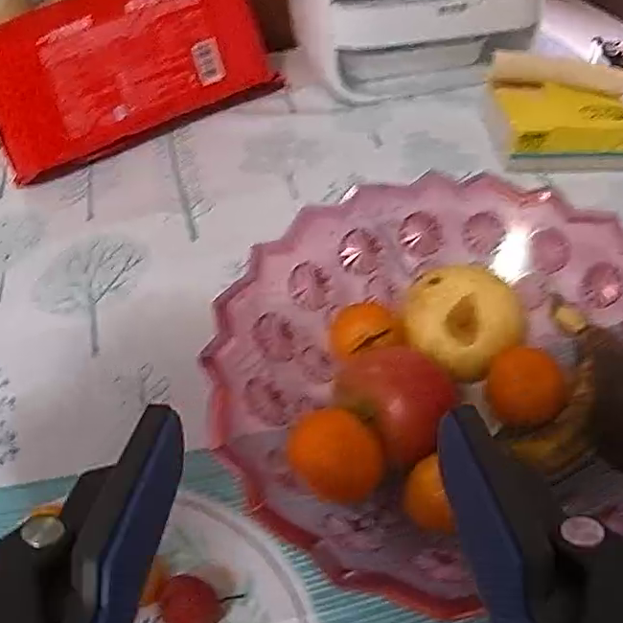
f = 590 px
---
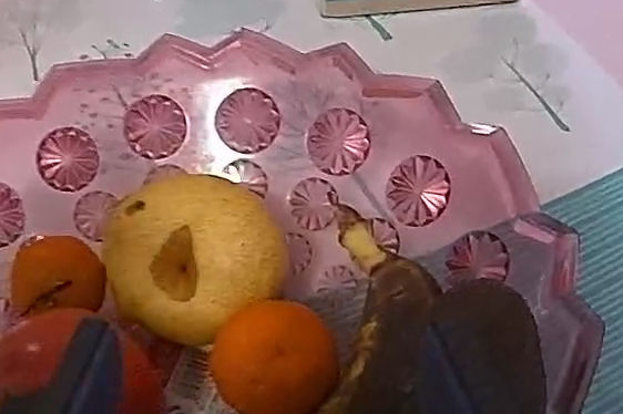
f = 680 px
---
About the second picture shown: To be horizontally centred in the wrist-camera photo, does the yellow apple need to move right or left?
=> right
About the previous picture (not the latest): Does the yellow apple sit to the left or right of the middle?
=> right
